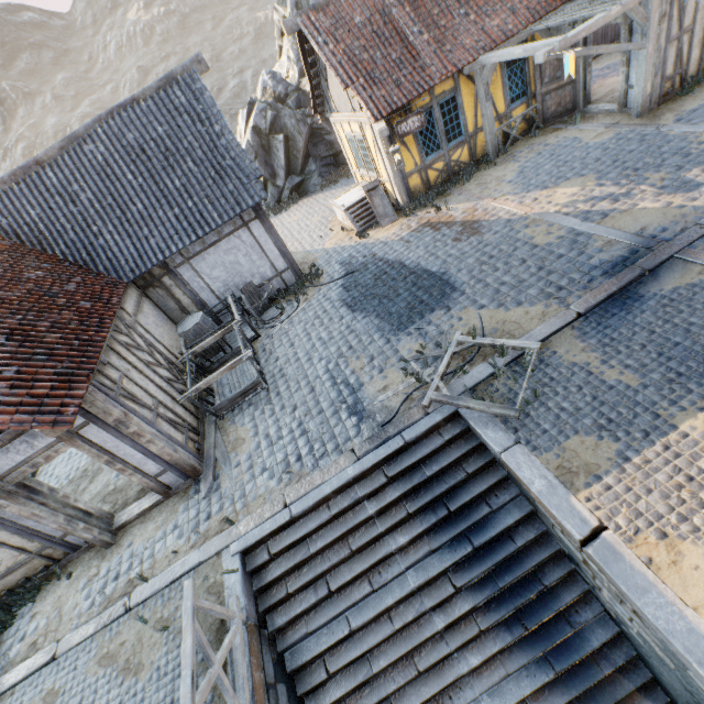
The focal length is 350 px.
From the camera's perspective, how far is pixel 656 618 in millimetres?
3445

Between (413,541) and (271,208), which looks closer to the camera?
(413,541)

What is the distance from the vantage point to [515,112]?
11648 millimetres

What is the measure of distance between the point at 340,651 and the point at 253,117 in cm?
2080

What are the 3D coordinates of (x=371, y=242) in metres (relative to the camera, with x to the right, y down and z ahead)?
(0.63, -3.59, 11.54)

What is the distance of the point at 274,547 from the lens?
580cm

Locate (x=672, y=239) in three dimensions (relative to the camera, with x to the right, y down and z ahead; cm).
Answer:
(586, -206, 643)

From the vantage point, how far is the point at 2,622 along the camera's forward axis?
22.3 feet

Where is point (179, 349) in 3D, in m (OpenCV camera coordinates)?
(-4.89, -0.08, 10.00)

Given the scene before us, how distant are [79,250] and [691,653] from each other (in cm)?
1288

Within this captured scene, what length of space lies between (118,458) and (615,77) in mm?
18782

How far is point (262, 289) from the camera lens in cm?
1134

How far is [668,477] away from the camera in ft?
13.7

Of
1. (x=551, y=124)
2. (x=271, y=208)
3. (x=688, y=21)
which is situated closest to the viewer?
(x=688, y=21)

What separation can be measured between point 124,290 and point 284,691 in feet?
28.5

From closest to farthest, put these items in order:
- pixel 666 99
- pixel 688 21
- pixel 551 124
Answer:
pixel 688 21
pixel 666 99
pixel 551 124

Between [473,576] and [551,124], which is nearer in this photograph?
[473,576]

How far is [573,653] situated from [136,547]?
24.8ft

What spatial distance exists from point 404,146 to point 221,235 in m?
6.22

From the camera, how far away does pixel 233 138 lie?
9.11m

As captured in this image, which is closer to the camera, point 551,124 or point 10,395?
point 10,395

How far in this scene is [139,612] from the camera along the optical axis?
19.2 feet

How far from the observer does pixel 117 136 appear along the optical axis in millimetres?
9078
